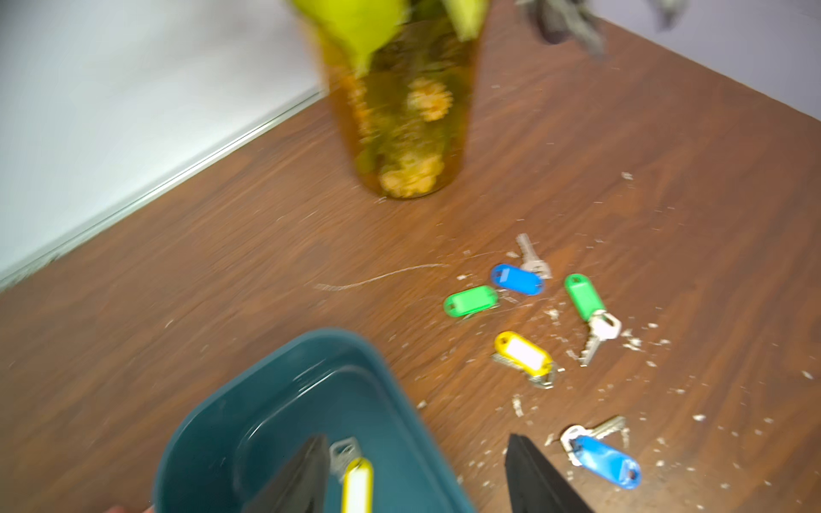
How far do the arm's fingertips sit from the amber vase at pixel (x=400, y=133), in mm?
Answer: roughly 245mm
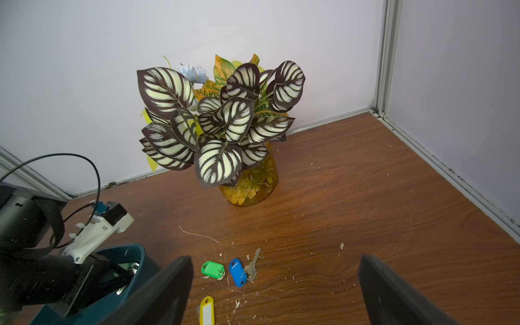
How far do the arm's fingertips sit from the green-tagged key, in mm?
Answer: roughly 291mm
